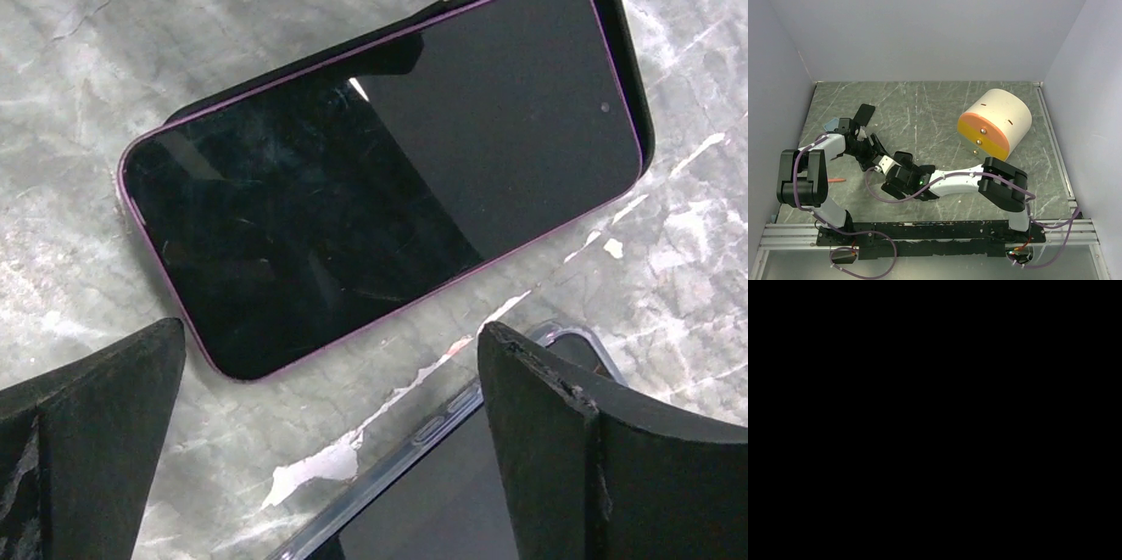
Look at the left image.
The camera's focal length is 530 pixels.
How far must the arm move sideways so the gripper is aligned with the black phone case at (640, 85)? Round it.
For the black phone case at (640, 85): 10 cm to the right.
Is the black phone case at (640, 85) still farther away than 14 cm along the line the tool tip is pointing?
no
